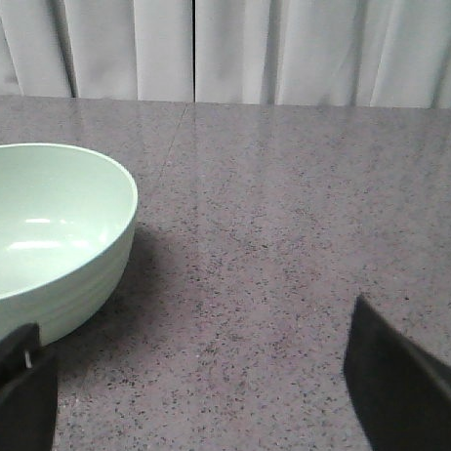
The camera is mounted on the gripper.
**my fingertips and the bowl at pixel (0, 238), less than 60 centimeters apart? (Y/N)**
Y

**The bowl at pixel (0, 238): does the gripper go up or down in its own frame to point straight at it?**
down

